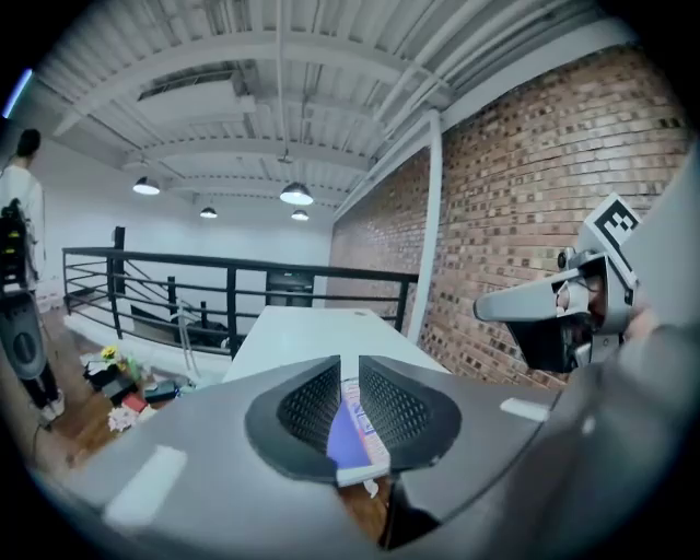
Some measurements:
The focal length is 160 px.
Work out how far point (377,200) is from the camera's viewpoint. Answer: About 2571 mm.
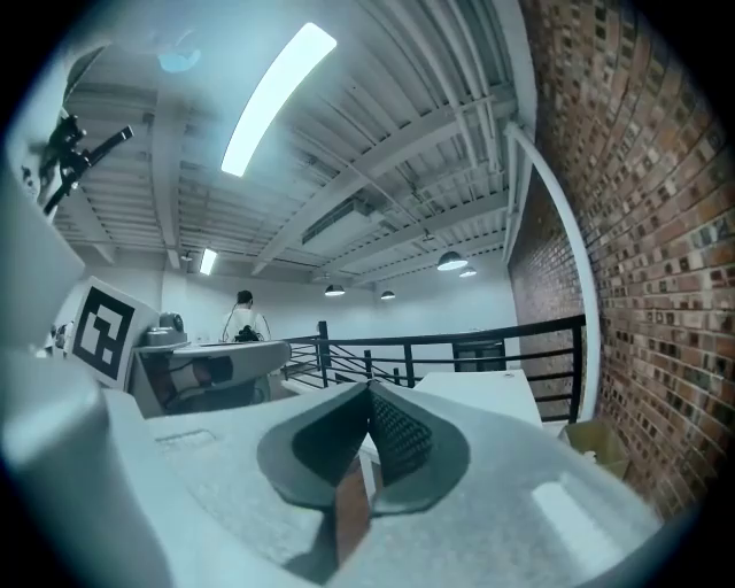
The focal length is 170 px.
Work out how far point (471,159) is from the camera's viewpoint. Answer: About 1304 mm.
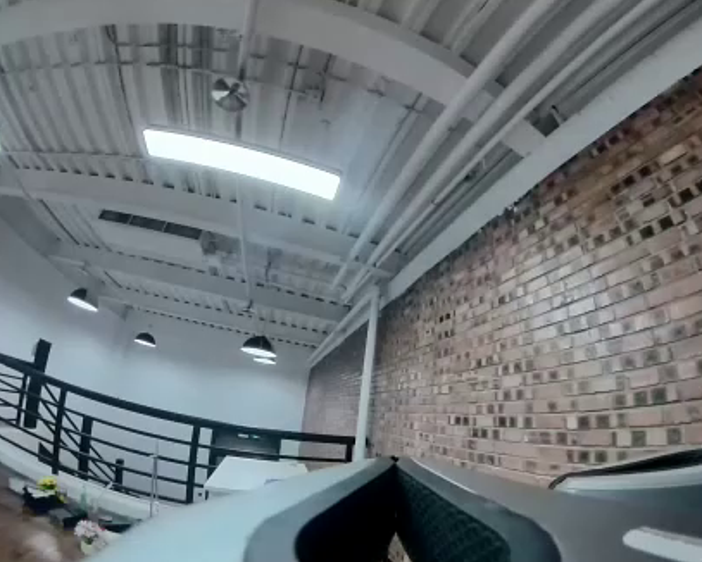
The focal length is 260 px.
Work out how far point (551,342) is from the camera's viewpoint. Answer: About 830 mm.
